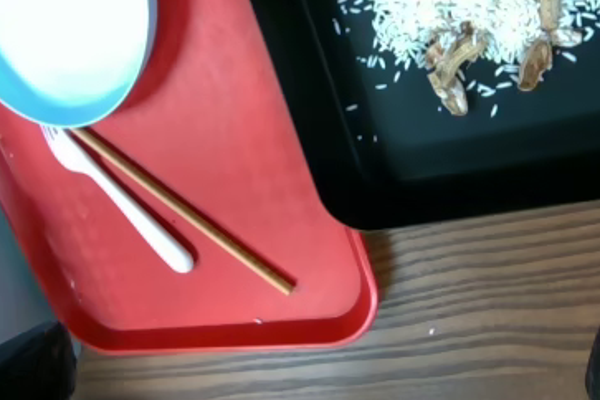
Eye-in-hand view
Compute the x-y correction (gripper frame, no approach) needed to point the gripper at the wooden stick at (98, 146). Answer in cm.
Left 16.5 cm, down 8.1 cm.
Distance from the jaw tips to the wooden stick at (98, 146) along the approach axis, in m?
0.272 m.
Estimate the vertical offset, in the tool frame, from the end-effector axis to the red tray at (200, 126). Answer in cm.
Down 5.8 cm.
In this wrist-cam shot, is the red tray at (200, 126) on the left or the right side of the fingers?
Left.
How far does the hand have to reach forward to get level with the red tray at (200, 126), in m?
0.251 m.
